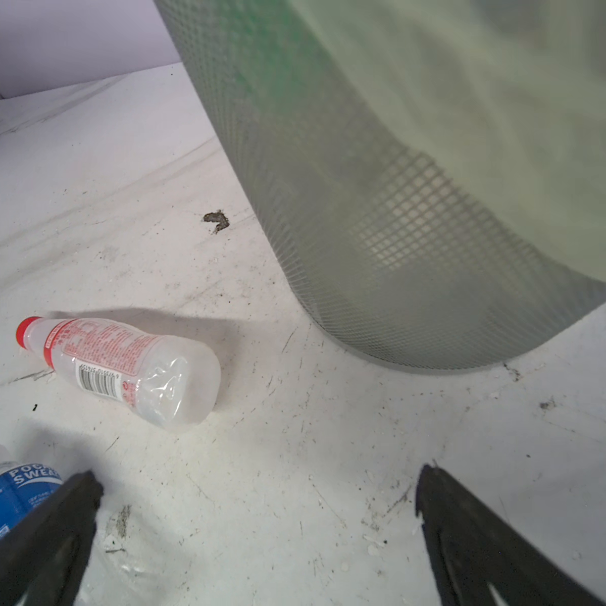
Query: How far in front of the tool tip does the red cap seen at (29, 320) sit along the gripper's axis, ignoring sideways offset, in inches? Tell me briefly.
Result: 7.9 inches from the fingertips.
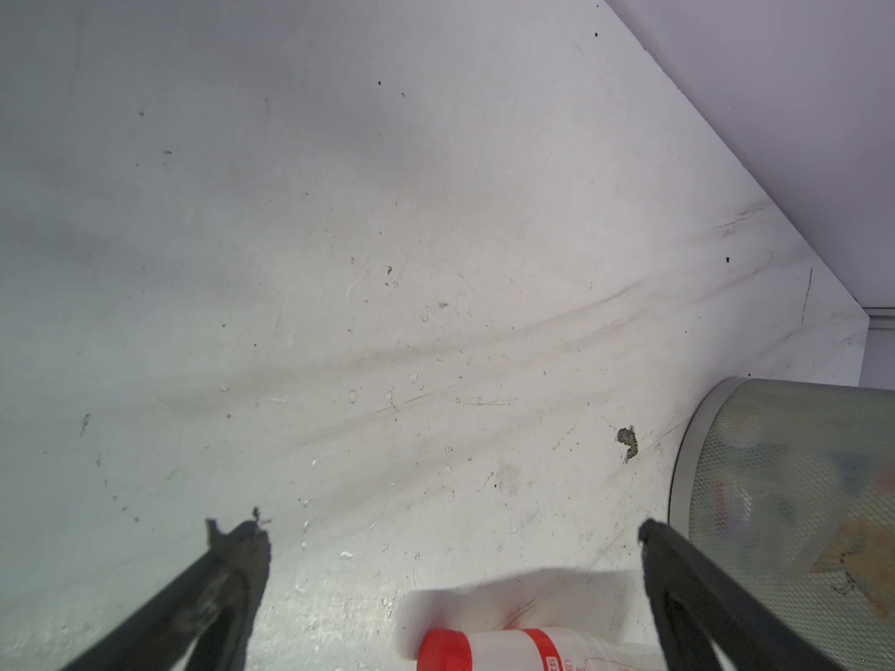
Query: How far in front of the tool tip does the bottle seen at (562, 648) sit along the gripper's axis, ignoring sideways offset, in inches? Tell me briefly.
Result: 2.2 inches from the fingertips.
